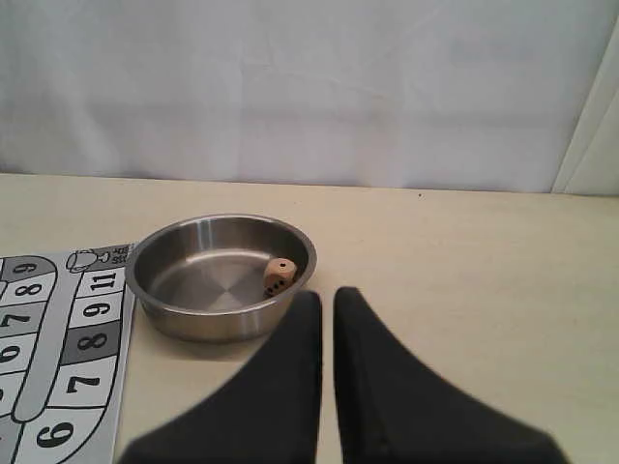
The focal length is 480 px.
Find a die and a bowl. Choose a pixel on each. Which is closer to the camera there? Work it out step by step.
Die: pixel (280, 271), depth: about 46.7 cm
Bowl: pixel (194, 273), depth: about 51.4 cm
Depths: 46.7 < 51.4
Closer: die
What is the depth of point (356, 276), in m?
0.518
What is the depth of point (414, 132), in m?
0.688
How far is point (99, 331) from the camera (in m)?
0.434
